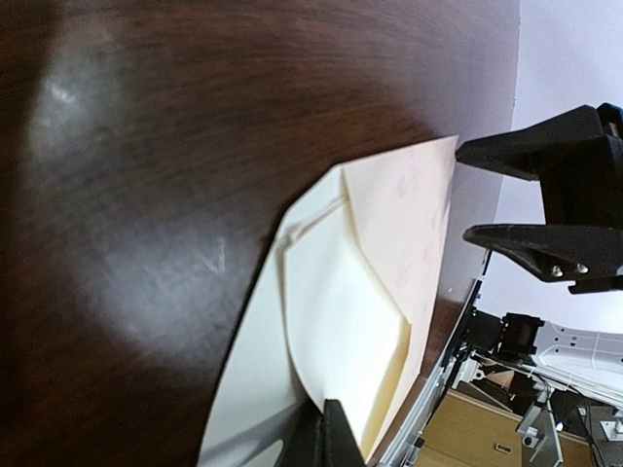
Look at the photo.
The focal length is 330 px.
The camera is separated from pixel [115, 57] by 0.026 m.
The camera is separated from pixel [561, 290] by 0.587 m.
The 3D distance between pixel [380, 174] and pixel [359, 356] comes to 0.064 m.
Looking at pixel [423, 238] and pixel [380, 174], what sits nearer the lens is pixel [380, 174].
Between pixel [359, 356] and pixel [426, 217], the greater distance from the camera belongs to pixel [426, 217].
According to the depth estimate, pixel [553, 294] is 0.603 m from the camera.
